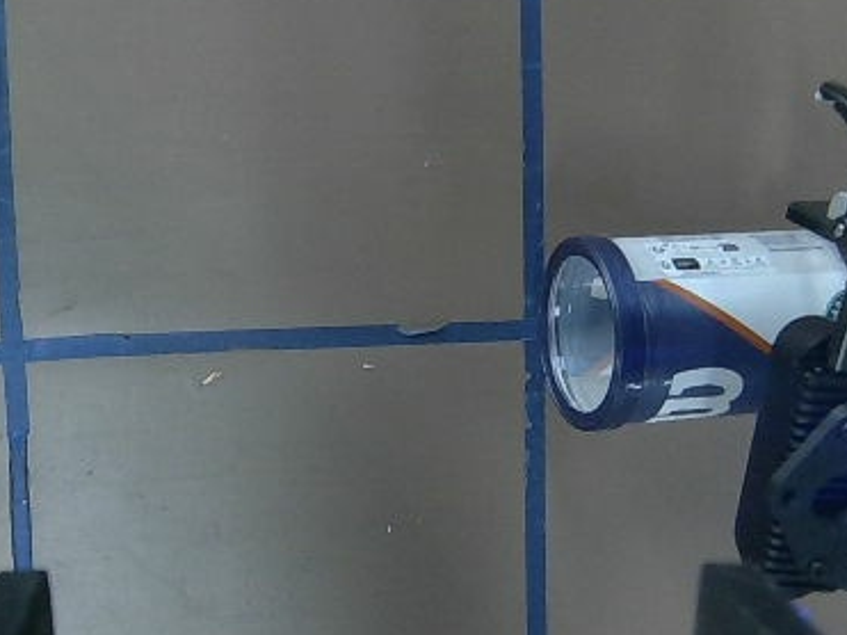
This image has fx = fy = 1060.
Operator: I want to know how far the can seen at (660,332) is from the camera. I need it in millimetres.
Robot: 350 millimetres
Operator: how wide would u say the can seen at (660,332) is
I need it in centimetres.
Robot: 6.2 centimetres
